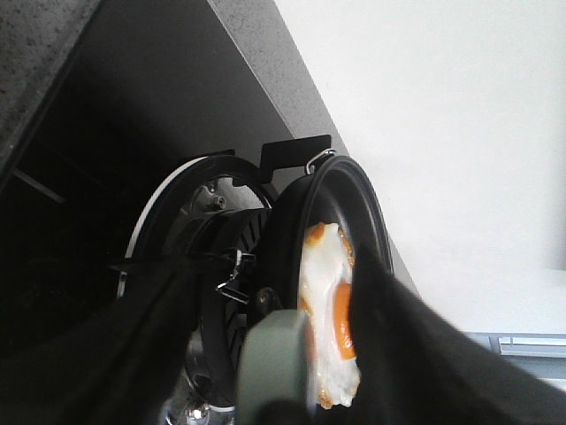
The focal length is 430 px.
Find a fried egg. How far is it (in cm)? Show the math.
Location: (327, 261)
Endpoints: (322, 223), (332, 405)
Size in pixels = √((332 - 322)² + (405 - 223)²) = 182 px
True size ≈ 10.0 cm
Distance = focal length · true size / size in pixels = 430 · 10.0 / 182 = 23.6 cm
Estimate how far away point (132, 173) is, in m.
0.218
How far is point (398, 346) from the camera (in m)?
0.089
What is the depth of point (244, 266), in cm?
19.3
